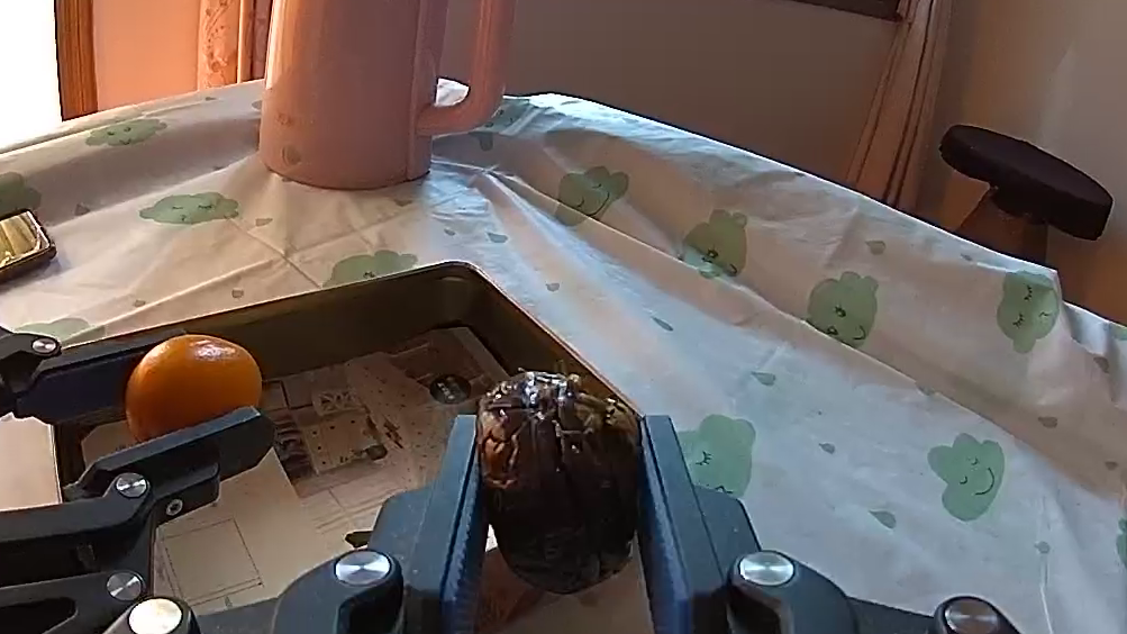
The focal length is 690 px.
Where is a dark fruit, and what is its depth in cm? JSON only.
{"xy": [559, 476], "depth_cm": 9.5}
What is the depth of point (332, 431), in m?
0.272
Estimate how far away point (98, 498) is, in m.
0.116
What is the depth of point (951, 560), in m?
0.244
